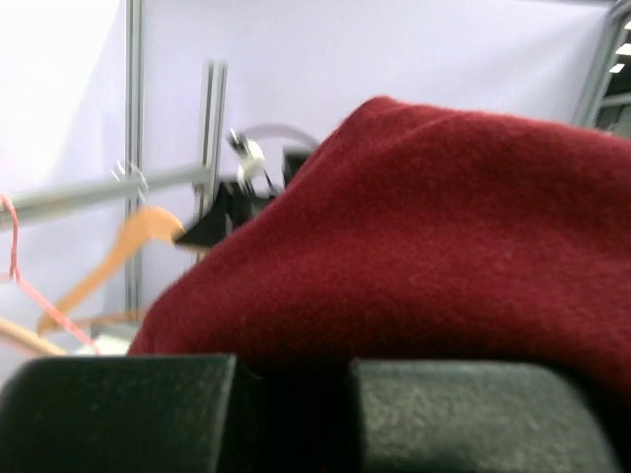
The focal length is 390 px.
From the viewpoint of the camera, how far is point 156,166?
3.312ft

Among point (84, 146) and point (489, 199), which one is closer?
point (489, 199)

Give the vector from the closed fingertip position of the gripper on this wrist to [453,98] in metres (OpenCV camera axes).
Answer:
(0.286, -0.317, 0.650)

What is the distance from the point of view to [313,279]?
0.063 m

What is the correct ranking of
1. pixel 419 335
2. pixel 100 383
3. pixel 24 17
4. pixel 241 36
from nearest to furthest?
pixel 100 383 < pixel 419 335 < pixel 24 17 < pixel 241 36

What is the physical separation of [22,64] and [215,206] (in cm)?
55.6

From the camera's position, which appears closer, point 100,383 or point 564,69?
point 100,383

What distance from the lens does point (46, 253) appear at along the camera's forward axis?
86.4 cm

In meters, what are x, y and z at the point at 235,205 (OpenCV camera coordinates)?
(-0.105, -0.045, 0.495)

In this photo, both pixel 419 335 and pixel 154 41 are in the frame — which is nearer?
pixel 419 335

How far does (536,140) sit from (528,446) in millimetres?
53

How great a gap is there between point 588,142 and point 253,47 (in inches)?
36.12

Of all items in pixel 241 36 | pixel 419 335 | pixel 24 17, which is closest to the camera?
pixel 419 335

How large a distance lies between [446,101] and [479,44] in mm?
123

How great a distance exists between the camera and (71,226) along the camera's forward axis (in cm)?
91.1

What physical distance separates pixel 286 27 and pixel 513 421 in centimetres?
93.6

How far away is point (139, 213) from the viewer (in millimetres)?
535

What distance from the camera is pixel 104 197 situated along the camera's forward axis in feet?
1.878

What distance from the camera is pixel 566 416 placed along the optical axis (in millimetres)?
32

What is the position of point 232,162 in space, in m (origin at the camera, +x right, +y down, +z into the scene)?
(-0.202, -0.186, 0.916)

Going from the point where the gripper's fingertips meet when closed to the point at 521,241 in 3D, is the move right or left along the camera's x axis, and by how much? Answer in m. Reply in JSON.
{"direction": "right", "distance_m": 0.035}

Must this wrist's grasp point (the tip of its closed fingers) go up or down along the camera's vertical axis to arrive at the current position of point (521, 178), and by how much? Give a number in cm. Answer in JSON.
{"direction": "up", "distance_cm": 3.0}

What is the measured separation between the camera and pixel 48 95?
0.777 m

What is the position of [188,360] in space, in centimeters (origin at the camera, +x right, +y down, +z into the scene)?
(-1.2, 1.1, 3.5)

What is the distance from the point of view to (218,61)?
0.821 metres

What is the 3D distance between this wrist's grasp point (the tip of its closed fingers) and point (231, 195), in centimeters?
36.8

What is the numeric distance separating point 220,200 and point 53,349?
0.242 meters
